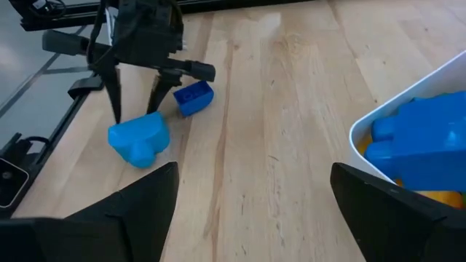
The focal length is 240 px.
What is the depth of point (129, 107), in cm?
34.6
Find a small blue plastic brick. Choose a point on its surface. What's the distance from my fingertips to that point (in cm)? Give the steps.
Where the fingertips would meet: at (257, 172), depth: about 10.9 cm
Small blue plastic brick: at (193, 97), depth: about 31.0 cm
Ahead = object depth - fingertip depth = 31.0 - 10.9 = 20.1 cm
Right of the fingertips: about -6.5 cm
Down from the fingertips: about -6.5 cm
Straight-line distance = sqrt(ahead^2 + right^2 + down^2) = sqrt(20.1^2 + (-6.5)^2 + (-6.5)^2) = 22.1 cm
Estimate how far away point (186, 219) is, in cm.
23.1
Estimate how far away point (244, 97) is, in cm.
32.9
